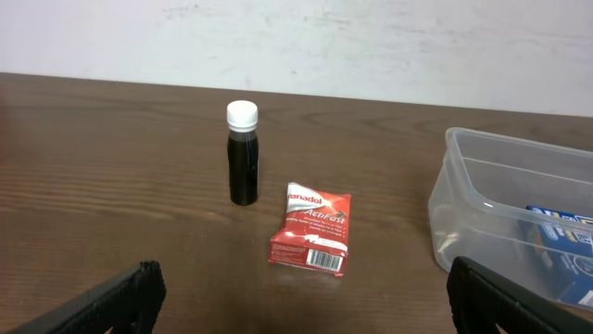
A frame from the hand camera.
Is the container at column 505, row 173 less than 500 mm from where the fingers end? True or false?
true
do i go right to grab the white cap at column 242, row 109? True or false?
false
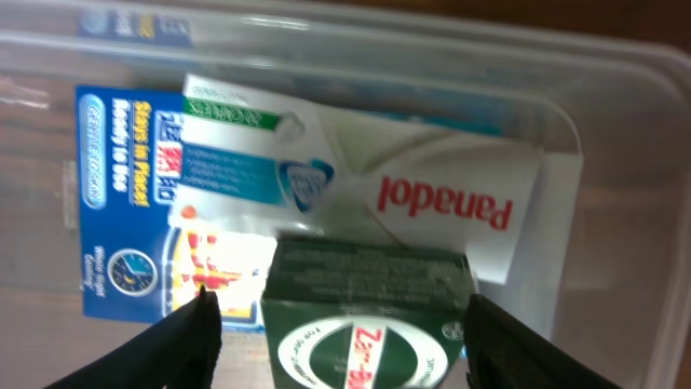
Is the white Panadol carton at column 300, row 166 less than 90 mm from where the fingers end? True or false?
true
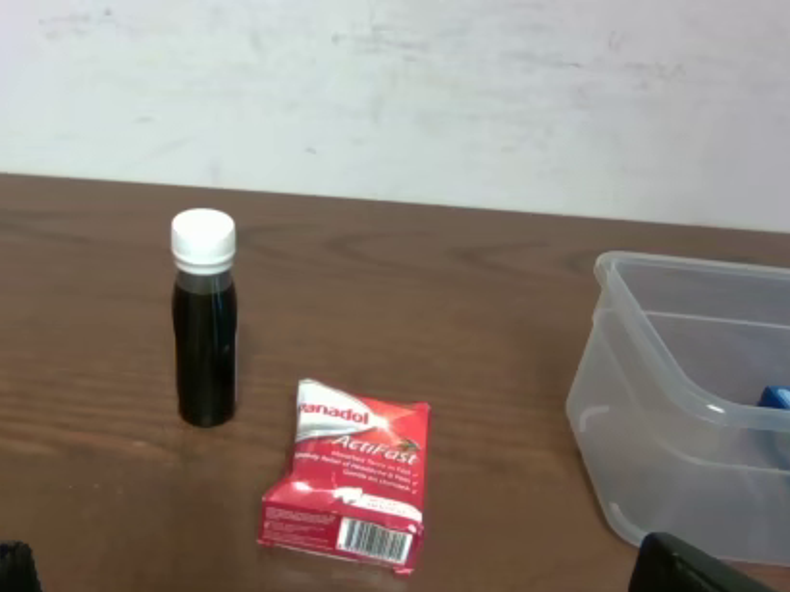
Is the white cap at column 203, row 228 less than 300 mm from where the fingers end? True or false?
true
